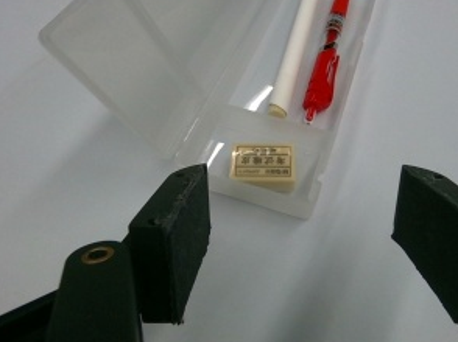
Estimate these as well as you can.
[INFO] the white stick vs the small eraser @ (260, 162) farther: the white stick
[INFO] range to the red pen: 19.9 cm
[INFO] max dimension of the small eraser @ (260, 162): 3.1 cm
